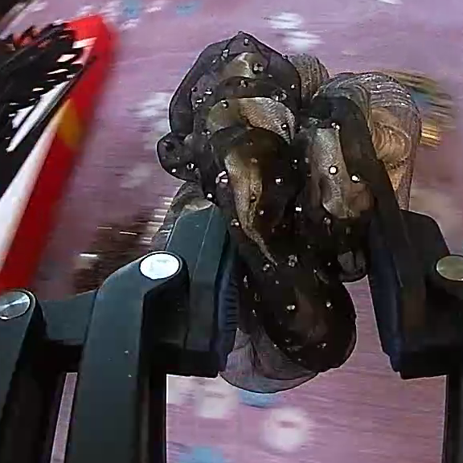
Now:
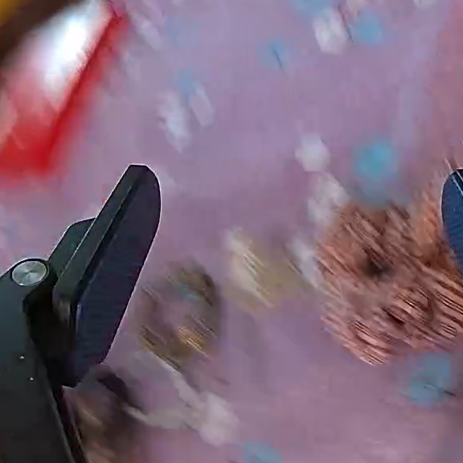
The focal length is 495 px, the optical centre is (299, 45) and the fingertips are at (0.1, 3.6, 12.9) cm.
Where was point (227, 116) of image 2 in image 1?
out of view
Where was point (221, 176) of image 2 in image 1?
[457, 15]
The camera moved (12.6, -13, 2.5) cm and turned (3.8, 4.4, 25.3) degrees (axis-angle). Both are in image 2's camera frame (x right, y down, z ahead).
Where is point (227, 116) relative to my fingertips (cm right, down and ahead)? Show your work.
Same point in image 1: out of view, so can't triangulate
Estimated depth ~ 36.6 cm
Right of the camera ~ -5.5 cm
Down from the camera ~ 5.4 cm
From the fingertips = (right, down, depth) - fingertips = (-5.5, 5.4, 36.6) - (0.1, 3.6, 12.9) = (-5.6, 1.8, 23.7) cm
Between the fingers? no
